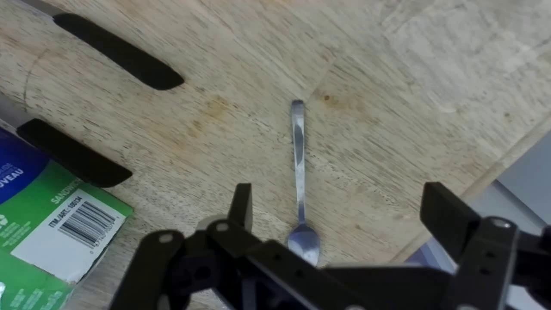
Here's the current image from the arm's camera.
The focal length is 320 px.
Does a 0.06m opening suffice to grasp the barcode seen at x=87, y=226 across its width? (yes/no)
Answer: Yes.
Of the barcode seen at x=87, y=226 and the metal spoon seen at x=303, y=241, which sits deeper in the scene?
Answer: I think the metal spoon.
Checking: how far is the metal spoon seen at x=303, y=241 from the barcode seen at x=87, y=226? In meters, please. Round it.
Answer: They're about 0.16m apart.
